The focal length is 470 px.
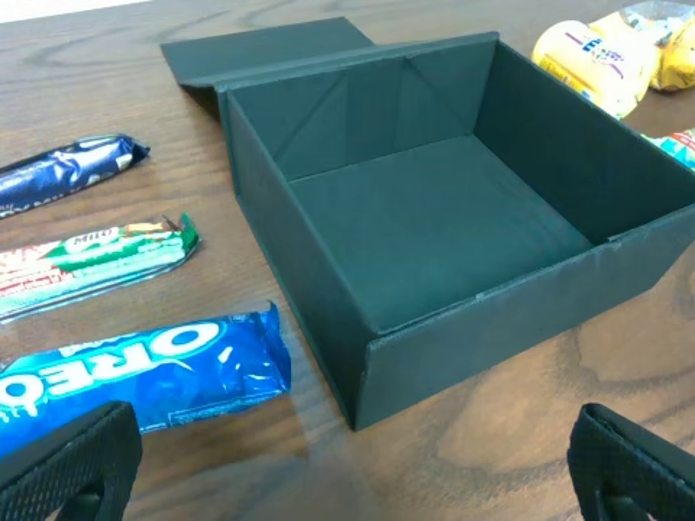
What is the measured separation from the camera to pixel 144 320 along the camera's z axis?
25.2cm

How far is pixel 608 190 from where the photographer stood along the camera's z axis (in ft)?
0.920

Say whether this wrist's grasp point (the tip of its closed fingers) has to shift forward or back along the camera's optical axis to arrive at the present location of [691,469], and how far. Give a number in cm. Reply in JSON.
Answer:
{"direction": "back", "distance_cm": 3.1}

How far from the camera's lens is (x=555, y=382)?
24.0cm

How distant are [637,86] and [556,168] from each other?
13.4 centimetres

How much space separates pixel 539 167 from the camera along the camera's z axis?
0.324 meters

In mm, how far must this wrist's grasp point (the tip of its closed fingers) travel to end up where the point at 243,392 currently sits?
117

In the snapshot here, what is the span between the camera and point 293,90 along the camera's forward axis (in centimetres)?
27.9

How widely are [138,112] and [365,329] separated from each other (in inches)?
12.38

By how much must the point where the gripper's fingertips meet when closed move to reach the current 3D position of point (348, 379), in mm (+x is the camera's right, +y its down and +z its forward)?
(0, 18, 110)

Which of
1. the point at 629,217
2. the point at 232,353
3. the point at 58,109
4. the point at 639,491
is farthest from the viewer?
the point at 58,109

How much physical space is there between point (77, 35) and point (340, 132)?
0.333 metres

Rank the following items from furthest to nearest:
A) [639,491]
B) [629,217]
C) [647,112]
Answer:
[647,112] → [629,217] → [639,491]

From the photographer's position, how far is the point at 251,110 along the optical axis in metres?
0.276

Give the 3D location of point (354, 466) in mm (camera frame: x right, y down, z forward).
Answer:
(3, 92, 208)

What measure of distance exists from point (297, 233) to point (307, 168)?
128mm

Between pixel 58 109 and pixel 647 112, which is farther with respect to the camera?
pixel 647 112

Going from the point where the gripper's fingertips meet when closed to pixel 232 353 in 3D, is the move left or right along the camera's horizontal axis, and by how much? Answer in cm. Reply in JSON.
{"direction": "left", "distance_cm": 5.0}

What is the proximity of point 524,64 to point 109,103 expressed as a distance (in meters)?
0.324

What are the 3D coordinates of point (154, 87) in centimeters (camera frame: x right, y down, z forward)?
(-16.7, -15.0, 40.7)

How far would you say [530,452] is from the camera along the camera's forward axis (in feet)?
0.709

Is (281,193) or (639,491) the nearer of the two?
(639,491)

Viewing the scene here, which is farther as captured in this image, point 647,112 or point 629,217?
point 647,112

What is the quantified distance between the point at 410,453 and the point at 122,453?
0.495 ft

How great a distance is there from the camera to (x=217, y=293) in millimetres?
267

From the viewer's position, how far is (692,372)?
0.248 metres

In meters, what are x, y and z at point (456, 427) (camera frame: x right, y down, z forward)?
(0.052, 0.079, 0.222)
